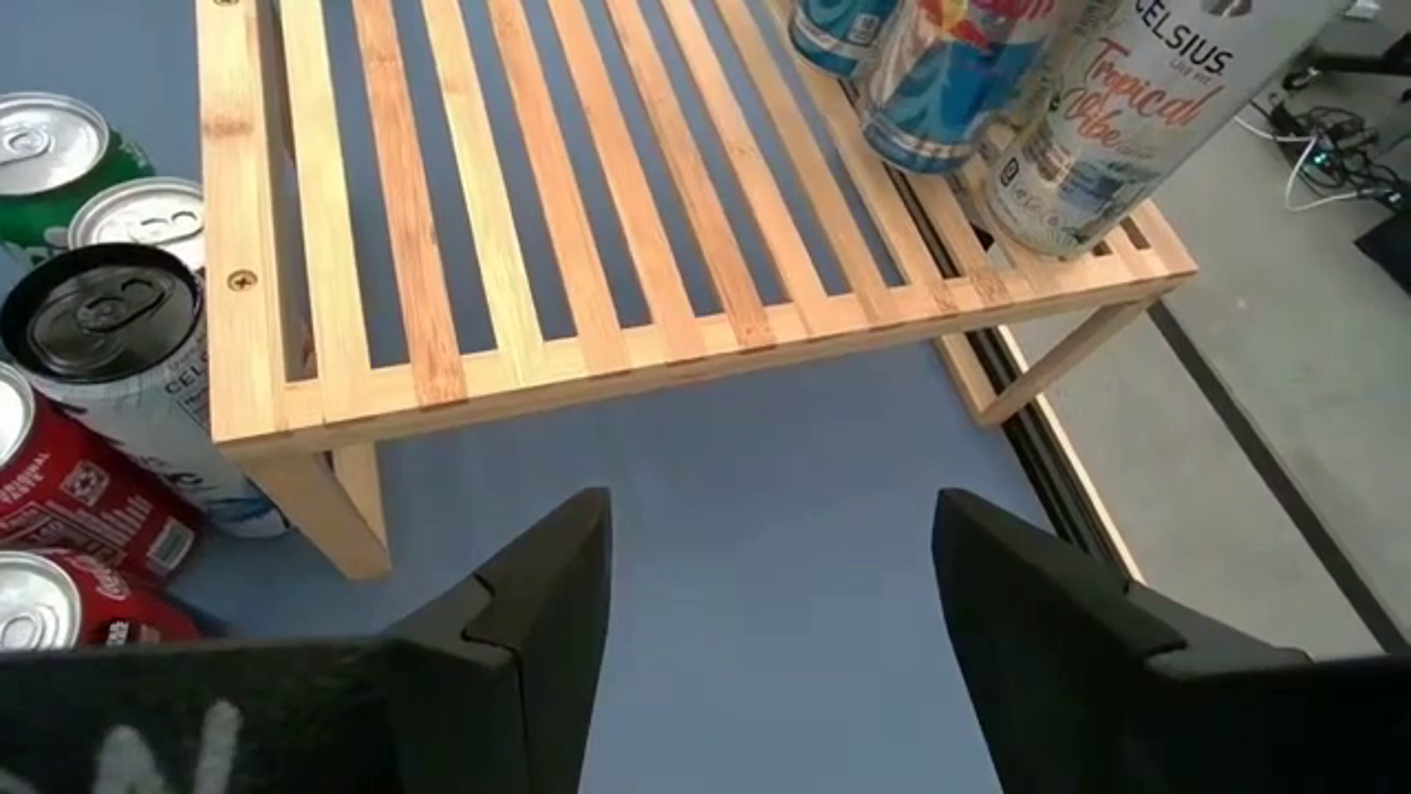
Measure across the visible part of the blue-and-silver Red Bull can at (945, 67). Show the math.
True span: about 5.2 cm
Endpoints: (887, 38), (1007, 98)
Span in pixels = sqrt((1007 - 887)^2 + (98 - 38)^2) = 134 px
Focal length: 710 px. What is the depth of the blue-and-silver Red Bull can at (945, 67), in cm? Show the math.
Distance from the camera = focal length * true span / span in pixels = 710 * 5.2 / 134 = 27.6 cm
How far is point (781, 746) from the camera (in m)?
0.347
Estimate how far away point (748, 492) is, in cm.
41.0
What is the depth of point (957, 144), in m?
0.286
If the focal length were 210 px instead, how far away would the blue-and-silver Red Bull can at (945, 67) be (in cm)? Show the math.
Distance from the camera = focal length * true span / span in pixels = 210 * 5.2 / 134 = 8.1 cm
